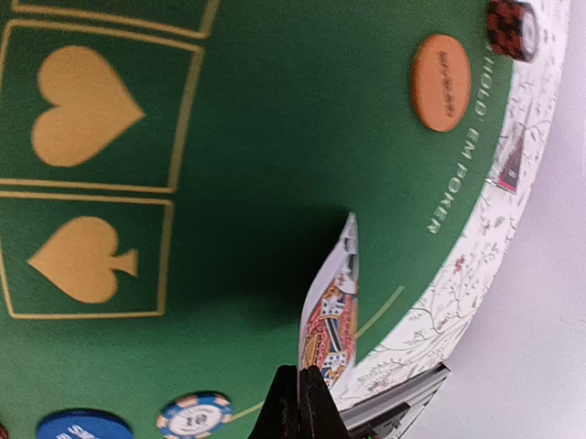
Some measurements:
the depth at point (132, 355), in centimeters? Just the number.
9.8
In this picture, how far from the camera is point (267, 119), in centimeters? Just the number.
9.4
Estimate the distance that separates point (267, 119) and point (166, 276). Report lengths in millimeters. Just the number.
60
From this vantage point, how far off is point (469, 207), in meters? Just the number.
0.198
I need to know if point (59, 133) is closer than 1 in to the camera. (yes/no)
No.
